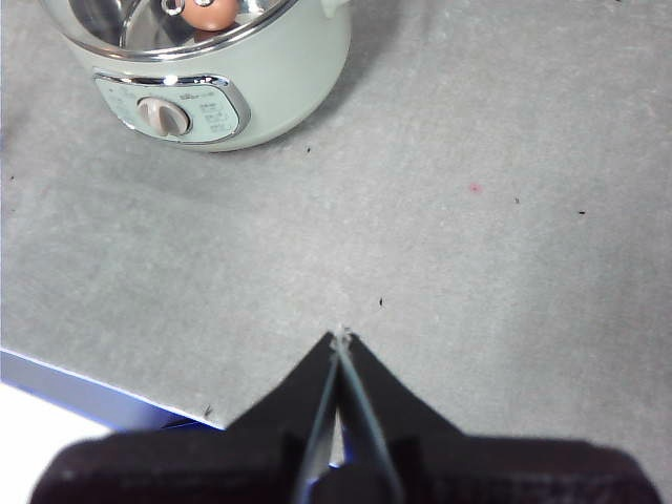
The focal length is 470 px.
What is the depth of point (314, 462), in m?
0.09
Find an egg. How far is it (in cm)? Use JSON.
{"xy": [217, 16], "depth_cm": 44.5}
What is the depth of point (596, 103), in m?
0.44
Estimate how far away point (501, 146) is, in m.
0.43
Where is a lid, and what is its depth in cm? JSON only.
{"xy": [116, 28], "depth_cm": 42.8}
